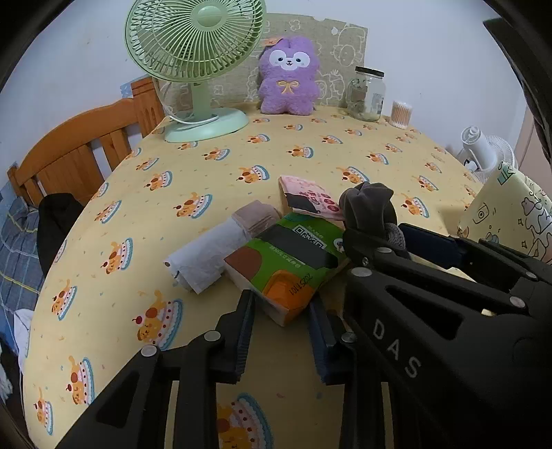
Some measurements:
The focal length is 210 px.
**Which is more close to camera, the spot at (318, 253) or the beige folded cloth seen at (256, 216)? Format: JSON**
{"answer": "spot at (318, 253)"}

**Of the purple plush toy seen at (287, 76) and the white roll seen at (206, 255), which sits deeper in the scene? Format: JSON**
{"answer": "purple plush toy"}

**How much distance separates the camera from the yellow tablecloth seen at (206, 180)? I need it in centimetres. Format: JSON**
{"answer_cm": 22.5}

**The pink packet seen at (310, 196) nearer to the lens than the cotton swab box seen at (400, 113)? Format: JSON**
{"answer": true}

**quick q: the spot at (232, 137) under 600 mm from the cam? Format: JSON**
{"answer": true}

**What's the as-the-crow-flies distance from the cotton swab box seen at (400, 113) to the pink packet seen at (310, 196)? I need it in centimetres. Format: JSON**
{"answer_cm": 49.4}

